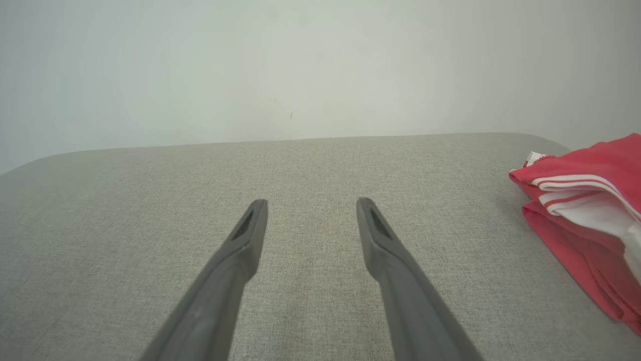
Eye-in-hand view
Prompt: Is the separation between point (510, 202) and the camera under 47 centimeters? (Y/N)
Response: Y.

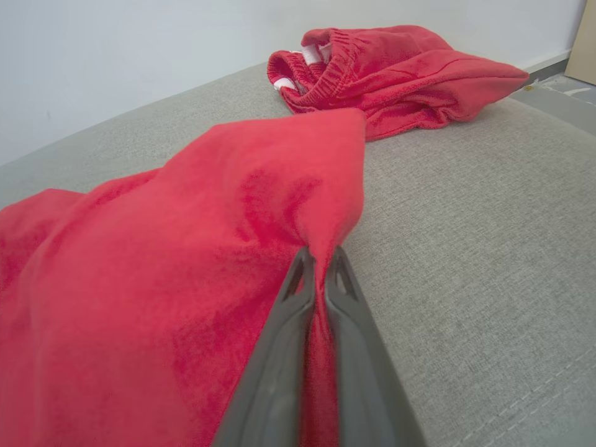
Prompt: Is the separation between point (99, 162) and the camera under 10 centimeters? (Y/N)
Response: N.

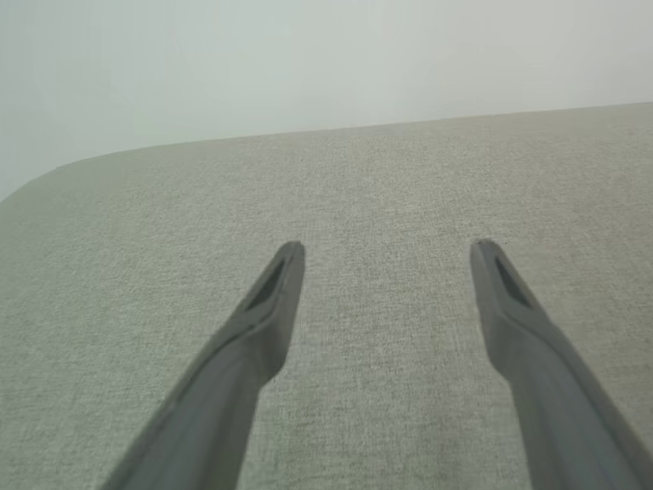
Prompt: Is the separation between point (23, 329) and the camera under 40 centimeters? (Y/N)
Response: Y.

